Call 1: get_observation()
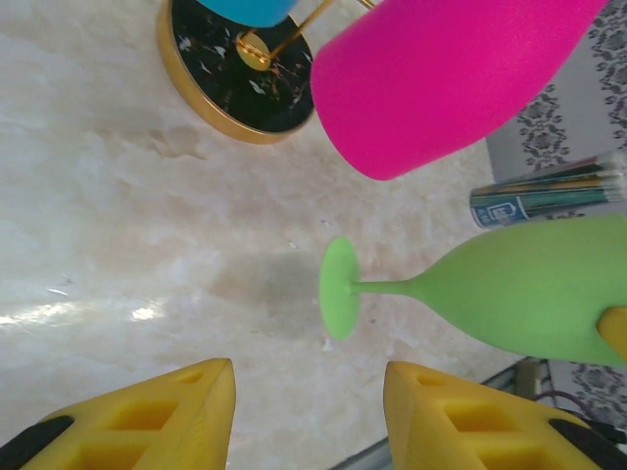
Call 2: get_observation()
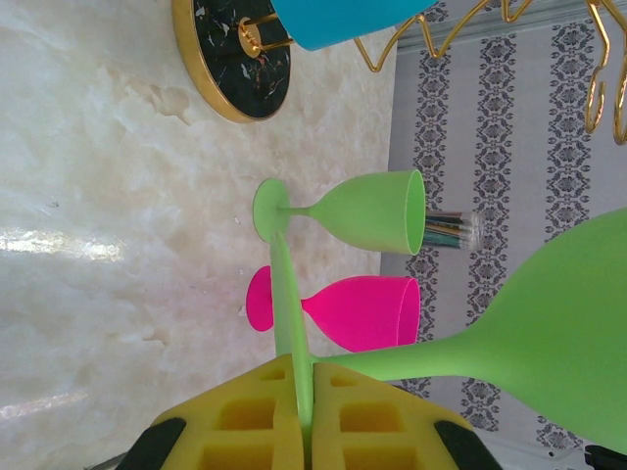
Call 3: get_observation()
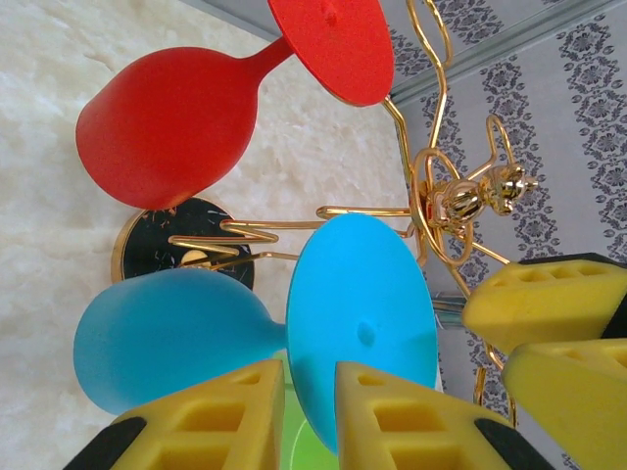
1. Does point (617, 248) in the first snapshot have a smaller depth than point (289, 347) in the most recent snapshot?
No.
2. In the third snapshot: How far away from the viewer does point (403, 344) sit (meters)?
Approximately 0.132 m.
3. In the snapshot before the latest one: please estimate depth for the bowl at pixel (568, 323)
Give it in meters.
Approximately 0.098 m.
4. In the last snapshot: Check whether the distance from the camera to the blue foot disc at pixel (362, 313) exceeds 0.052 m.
Yes.
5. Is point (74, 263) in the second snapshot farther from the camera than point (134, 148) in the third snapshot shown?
Yes.
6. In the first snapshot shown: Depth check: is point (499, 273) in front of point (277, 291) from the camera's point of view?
Yes.
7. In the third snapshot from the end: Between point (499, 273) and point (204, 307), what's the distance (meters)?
Approximately 0.196 m.
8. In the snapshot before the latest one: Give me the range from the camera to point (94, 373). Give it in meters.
Approximately 0.265 m.
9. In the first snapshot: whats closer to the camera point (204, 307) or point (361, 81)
Point (361, 81).
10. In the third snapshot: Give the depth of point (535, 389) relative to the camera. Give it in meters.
Approximately 0.108 m.
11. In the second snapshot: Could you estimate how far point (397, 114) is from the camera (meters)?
Approximately 0.918 m.
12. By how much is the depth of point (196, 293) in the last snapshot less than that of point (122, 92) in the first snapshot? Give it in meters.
0.100 m.
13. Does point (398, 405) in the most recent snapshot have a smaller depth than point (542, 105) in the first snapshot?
Yes.
